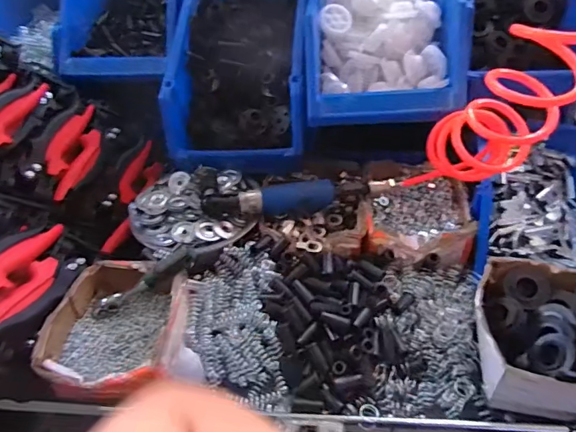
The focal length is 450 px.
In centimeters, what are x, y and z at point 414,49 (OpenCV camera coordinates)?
(16.7, -22.1, 60.0)

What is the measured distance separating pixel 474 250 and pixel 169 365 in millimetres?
372

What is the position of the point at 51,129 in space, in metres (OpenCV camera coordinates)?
(-0.328, -0.119, 0.608)

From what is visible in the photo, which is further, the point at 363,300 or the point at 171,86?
the point at 171,86

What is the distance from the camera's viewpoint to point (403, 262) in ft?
1.849

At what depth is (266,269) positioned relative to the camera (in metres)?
0.535

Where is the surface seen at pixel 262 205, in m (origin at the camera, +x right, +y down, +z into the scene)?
(-0.034, -0.013, 0.574)

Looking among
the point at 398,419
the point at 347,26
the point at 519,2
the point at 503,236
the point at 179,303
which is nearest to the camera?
the point at 398,419

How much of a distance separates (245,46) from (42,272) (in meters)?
0.414

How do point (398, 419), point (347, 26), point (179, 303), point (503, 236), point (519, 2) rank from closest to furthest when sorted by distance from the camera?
1. point (398, 419)
2. point (179, 303)
3. point (503, 236)
4. point (347, 26)
5. point (519, 2)

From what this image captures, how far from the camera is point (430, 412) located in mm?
454

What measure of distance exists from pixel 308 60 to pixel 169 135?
0.215m

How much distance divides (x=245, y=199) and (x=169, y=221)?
0.357 feet

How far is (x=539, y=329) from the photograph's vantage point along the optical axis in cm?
45.9

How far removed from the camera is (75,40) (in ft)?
2.339

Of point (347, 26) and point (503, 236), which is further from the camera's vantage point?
point (347, 26)

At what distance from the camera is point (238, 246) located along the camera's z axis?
22.07 inches

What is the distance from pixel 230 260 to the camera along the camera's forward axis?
22.33 inches

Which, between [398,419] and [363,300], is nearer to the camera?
[398,419]

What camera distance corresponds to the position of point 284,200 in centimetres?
57.7

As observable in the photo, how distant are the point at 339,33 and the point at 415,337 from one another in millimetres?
413

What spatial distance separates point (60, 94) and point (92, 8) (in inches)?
7.97

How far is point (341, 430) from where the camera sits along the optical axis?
1.414 ft
